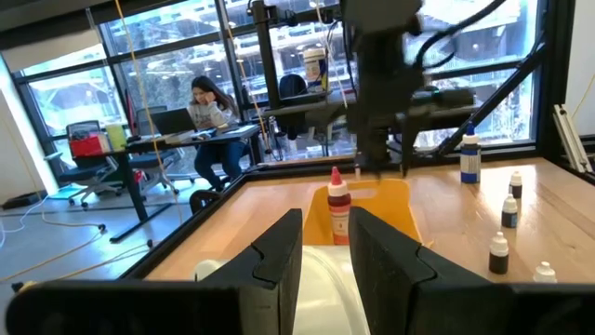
**Question:** Give the depth of the surface at <479, 222> relative to the camera.
**Answer:** The depth of the surface at <479, 222> is 1.7 ft.

**Question:** What's the depth of the red bottle seen at <339, 205> in this frame?
**Answer:** The red bottle seen at <339, 205> sits 1.5 ft from the camera.

**Question:** quick check: the surface at <152, 68> or the surface at <473, 77> closer to cam?
**Answer:** In the comparison between the surface at <152, 68> and the surface at <473, 77>, the closer to the camera is the surface at <473, 77>.

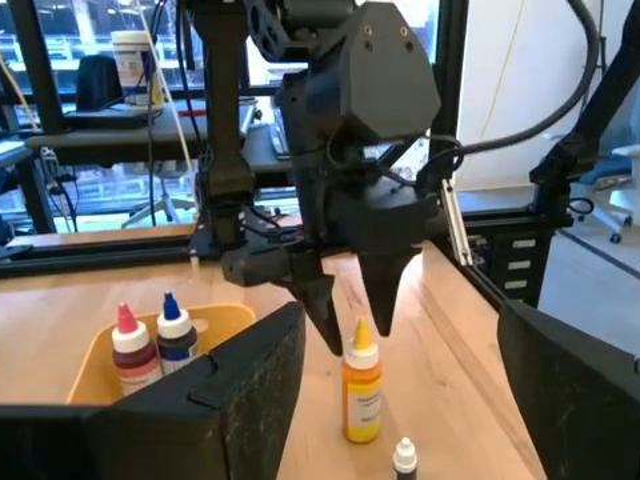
**Question:** Give the depth of the blue-capped bottle seen at <174, 332> relative to the camera.
**Answer:** The depth of the blue-capped bottle seen at <174, 332> is 1.3 ft.

**Question:** What's the depth of the red-capped bottle seen at <127, 343> in this frame?
**Answer:** The red-capped bottle seen at <127, 343> sits 1.2 ft from the camera.

**Question:** quick check: the surface at <258, 348> or the surface at <594, 271> closer to cam?
**Answer:** In the comparison between the surface at <258, 348> and the surface at <594, 271>, the closer to the camera is the surface at <258, 348>.

